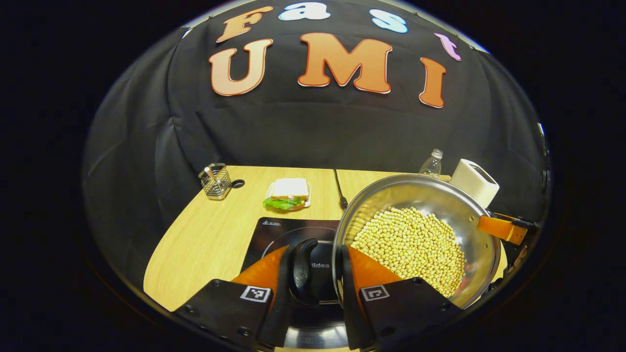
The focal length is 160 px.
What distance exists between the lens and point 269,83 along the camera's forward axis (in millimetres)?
533

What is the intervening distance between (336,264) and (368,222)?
112mm

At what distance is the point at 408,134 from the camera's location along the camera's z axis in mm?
638

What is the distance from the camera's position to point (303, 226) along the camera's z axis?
33.8 cm

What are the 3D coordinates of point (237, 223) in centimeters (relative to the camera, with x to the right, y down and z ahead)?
(-20.8, 14.4, 38.2)

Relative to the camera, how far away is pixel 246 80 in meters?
0.511

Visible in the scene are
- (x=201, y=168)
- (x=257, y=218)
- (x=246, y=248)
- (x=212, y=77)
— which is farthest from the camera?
(x=201, y=168)

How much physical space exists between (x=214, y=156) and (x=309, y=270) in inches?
34.17

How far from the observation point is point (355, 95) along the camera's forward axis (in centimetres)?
55.7

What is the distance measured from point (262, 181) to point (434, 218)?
569mm

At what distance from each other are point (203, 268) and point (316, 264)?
0.261 metres

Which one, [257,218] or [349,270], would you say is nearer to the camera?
[349,270]

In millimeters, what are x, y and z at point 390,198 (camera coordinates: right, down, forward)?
(123, 37, 227)

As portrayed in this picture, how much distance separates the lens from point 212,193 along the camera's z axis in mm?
448

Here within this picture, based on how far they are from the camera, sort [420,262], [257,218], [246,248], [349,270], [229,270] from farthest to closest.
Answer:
[257,218], [246,248], [229,270], [420,262], [349,270]

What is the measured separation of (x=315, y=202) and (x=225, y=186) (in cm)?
31.9

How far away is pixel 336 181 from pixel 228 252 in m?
0.462

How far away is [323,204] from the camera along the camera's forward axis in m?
0.482

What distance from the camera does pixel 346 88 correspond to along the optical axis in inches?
21.38

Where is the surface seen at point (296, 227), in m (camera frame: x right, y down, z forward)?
(-0.037, 0.125, 0.334)

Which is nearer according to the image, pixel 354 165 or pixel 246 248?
pixel 246 248

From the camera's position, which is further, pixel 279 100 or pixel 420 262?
pixel 279 100

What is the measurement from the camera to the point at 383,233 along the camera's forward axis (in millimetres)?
193
